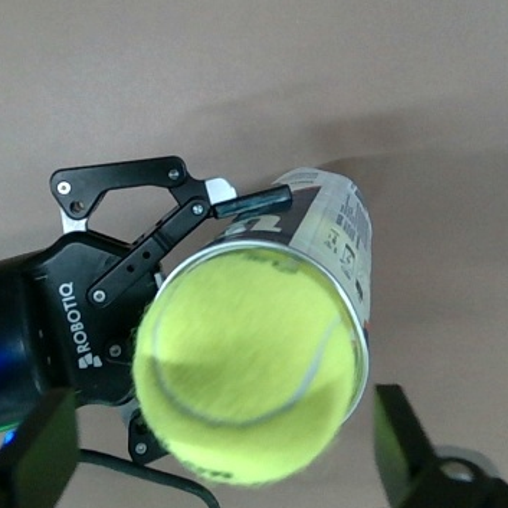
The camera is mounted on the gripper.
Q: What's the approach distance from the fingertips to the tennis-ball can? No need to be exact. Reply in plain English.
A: 0.06 m ahead.
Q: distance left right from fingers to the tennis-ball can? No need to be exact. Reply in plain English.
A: Close to 0.03 m to the right.
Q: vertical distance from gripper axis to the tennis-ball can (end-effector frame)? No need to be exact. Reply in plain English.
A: Nudge it 0.04 m up.
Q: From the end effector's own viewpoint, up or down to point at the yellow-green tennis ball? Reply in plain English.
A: Shift up.
